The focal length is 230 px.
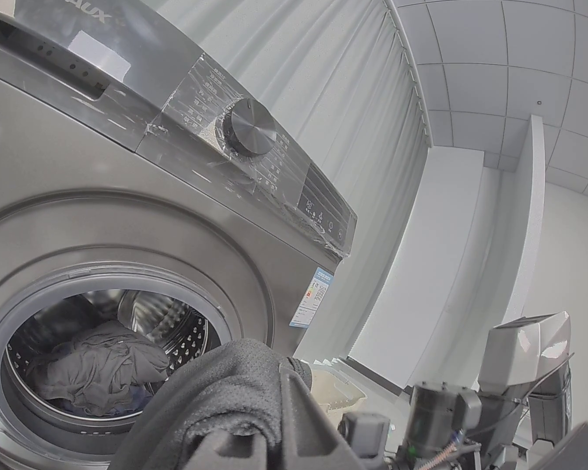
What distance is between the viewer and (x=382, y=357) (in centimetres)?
213.5

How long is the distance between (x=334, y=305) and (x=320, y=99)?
1.41 metres

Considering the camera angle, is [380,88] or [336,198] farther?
[380,88]

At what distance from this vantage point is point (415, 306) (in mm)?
2180

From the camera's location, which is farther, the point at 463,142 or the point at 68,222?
the point at 463,142

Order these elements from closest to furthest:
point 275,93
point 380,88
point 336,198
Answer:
point 336,198 < point 275,93 < point 380,88

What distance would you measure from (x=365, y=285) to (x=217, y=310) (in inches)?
79.46

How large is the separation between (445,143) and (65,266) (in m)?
3.47

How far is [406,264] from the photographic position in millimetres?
2393

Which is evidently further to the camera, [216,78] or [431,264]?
[431,264]

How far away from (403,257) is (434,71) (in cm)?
192.3

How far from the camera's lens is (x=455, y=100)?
1893 millimetres

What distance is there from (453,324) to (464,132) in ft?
6.95

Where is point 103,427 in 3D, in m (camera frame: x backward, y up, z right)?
(-0.208, -0.307, -0.296)

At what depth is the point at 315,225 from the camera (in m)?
0.33

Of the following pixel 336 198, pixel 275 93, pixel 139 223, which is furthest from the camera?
pixel 275 93

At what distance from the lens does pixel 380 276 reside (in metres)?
2.32

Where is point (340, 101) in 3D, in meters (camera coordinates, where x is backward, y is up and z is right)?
(-1.199, 0.762, 0.276)

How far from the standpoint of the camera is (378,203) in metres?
1.84

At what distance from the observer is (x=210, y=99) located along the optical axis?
0.617 ft

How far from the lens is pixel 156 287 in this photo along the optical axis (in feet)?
0.64

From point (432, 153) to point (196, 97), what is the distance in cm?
328.2

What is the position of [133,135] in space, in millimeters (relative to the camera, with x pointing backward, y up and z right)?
(-149, 83, -127)
